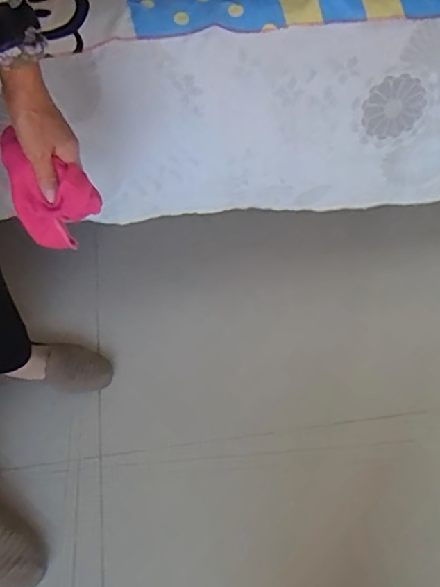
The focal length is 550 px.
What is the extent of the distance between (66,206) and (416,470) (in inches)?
27.96

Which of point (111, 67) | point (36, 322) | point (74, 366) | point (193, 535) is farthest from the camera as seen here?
point (36, 322)

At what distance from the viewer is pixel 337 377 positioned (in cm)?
105.7

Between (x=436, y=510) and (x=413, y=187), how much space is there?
1.839 ft

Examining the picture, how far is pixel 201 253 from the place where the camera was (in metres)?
1.194

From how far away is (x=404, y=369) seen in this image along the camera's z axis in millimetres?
1043

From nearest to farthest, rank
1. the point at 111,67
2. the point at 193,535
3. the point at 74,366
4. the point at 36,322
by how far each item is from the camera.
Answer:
the point at 111,67, the point at 193,535, the point at 74,366, the point at 36,322

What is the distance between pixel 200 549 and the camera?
0.853 metres

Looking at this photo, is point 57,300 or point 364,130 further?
point 57,300

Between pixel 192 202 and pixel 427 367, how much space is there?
52.8cm

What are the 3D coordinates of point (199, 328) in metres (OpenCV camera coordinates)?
(-0.042, 0.072, 1.140)

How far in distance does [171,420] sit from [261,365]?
213mm

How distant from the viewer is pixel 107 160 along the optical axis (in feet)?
2.949

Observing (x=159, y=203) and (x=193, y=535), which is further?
(x=159, y=203)

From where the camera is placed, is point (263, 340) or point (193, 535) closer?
point (193, 535)

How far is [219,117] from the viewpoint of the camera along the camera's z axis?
87.1cm

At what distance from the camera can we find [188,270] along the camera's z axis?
1.179 meters

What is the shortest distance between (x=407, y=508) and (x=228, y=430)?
0.312 meters

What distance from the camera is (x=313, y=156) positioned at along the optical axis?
964mm

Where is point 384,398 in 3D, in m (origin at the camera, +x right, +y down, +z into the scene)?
(0.296, 0.190, 1.018)

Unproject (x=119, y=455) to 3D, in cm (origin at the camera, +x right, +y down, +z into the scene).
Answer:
(-17.0, 27.2, 93.5)

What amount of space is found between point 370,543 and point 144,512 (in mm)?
352

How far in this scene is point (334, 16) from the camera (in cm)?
80.0
